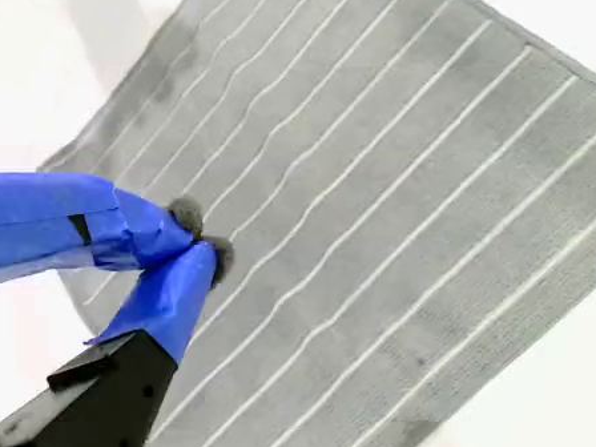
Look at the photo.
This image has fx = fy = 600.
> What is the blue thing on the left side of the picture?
The gripper's blue-wrapped fingers
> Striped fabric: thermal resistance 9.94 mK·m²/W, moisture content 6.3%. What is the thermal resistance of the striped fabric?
The striped fabric's thermal resistance is 9.94 mK·m²/W.
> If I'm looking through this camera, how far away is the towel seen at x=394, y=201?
About 11.5 inches
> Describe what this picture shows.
A gripper with blue-wrapped fingers and dark grey tips reaches over a grey cloth with white stripes lying on a white surface.
